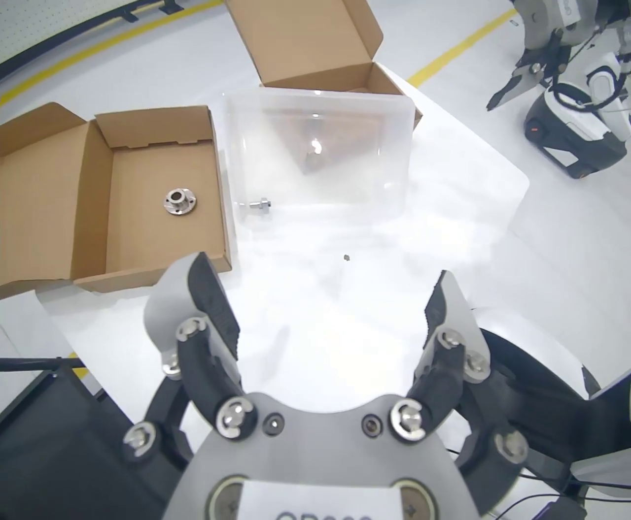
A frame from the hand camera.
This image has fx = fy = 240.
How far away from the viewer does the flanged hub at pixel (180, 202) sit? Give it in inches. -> 16.5
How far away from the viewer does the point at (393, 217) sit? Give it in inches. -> 20.5
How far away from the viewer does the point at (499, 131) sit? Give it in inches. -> 66.0
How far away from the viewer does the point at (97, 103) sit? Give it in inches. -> 46.2
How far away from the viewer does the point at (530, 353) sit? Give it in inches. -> 28.2
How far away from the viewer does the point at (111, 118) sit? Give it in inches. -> 16.1
